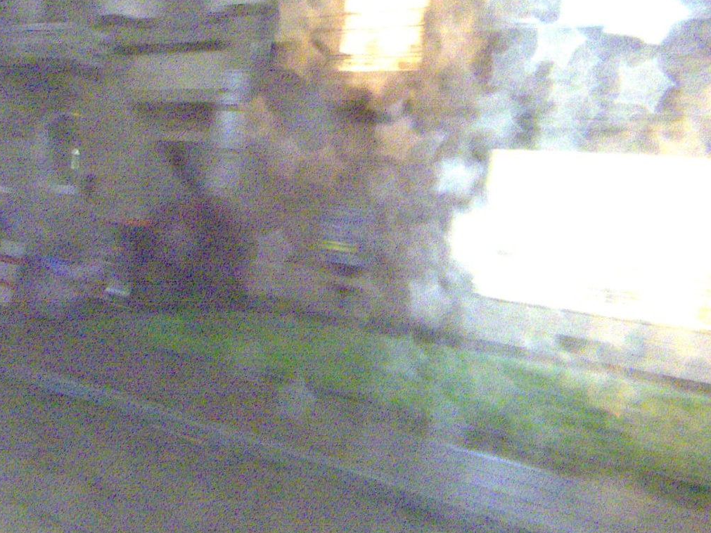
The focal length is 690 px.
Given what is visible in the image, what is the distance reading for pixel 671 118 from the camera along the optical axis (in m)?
9.80

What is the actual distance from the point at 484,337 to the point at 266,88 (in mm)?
6500

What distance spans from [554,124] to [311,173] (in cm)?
466

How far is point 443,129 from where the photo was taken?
484 inches

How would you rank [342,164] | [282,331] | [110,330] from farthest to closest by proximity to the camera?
[342,164] → [282,331] → [110,330]

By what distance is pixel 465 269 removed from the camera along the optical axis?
473 inches

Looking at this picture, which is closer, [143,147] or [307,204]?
[307,204]

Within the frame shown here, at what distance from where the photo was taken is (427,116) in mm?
12411

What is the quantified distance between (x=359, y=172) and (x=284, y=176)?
169 cm

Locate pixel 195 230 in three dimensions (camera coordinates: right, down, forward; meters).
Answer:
(-2.90, -0.62, 12.37)

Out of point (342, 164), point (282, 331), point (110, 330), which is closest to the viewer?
point (110, 330)

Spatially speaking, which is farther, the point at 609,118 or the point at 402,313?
the point at 402,313

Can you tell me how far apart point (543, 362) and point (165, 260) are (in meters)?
6.39

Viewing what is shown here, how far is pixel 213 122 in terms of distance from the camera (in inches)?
614

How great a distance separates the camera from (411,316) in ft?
40.7

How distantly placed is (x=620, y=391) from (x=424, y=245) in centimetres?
509

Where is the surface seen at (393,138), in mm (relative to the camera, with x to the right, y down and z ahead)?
(674, -2264, 12731)

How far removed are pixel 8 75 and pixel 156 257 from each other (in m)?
8.35

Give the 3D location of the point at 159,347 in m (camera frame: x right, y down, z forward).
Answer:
(-2.17, 0.86, 7.52)

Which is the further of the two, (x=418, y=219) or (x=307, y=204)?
(x=307, y=204)

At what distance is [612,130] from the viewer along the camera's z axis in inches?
432

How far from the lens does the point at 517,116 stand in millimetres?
10868

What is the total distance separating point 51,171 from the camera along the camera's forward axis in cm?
1755
